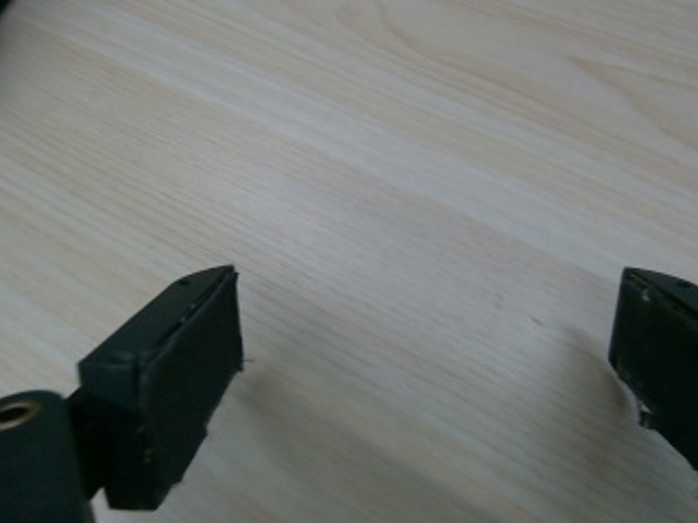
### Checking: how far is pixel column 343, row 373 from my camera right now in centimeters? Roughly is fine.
13

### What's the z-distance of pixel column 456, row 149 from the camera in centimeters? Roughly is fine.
15

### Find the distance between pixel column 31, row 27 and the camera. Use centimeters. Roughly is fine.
19

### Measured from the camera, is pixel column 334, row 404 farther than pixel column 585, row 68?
nope

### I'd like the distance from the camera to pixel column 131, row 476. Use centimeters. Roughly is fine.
7

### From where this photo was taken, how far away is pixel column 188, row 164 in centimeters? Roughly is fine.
16

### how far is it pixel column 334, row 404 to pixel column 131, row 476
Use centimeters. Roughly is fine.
6

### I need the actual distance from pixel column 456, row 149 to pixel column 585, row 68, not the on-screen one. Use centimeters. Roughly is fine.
6

